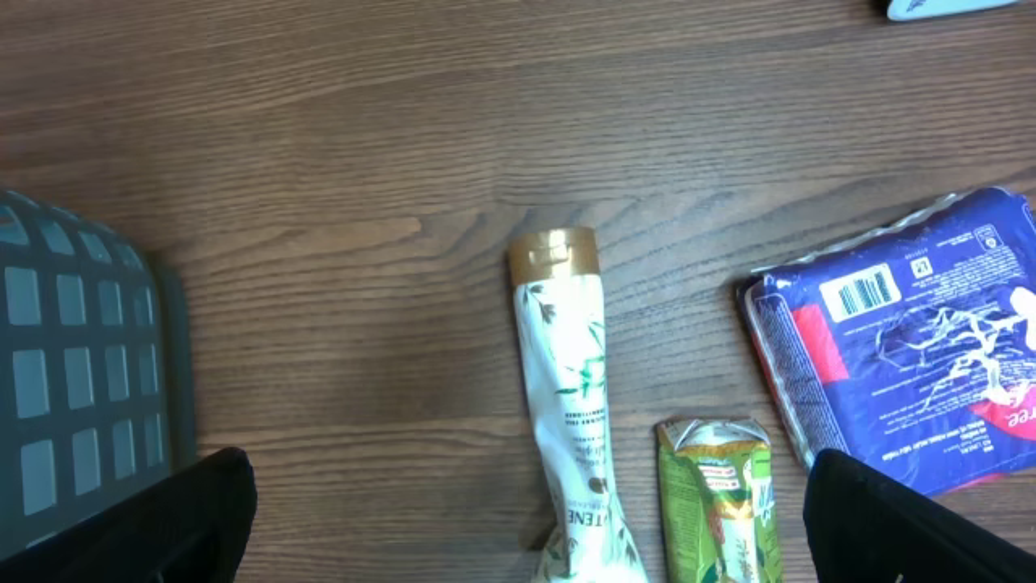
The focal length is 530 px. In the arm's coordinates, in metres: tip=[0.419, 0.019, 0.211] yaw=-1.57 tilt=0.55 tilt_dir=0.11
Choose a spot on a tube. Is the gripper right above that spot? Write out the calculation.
Tube: pixel (591, 553)
Going straight down, the gripper lands at: (539, 389)
Gap right in the image ~ 0.026 m
Gap up in the image ~ -0.075 m
Image right, in the arm's axes = (cos(yaw), sin(yaw)) = (cos(-1.57), sin(-1.57)) = (0.001, -1.000)
Image up, in the arm's axes = (-sin(yaw), cos(yaw)) = (1.000, 0.001)
Move = gap right * image right + gap up * image up = 0.026 * (0.001, -1.000) + (-0.075) * (1.000, 0.001) = (-0.075, -0.026) m
New position = tip + move = (0.419, 0.019) + (-0.075, -0.026) = (0.344, -0.007) m
Length of the move = sqrt((-0.075)**2 + (-0.026)**2) = 0.079 m
Lined up (within 0.02 m)? 0.079 >= 0.02, so no
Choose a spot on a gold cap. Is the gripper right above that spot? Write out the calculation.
Gold cap: pixel (552, 253)
Going straight down, the gripper lands at: (539, 389)
Gap right in the image ~ 0.006 m
Gap up in the image ~ 0.069 m
Image right, in the arm's axes = (cos(yaw), sin(yaw)) = (cos(-1.57), sin(-1.57)) = (0.001, -1.000)
Image up, in the arm's axes = (-sin(yaw), cos(yaw)) = (1.000, 0.001)
Move = gap right * image right + gap up * image up = 0.006 * (0.001, -1.000) + 0.069 * (1.000, 0.001) = (0.069, -0.006) m
New position = tip + move = (0.419, 0.019) + (0.069, -0.006) = (0.488, 0.013) m
Length of the move = sqrt(0.069**2 + (-0.006)**2) = 0.069 m
Lined up (within 0.02 m)? 0.069 >= 0.02, so no
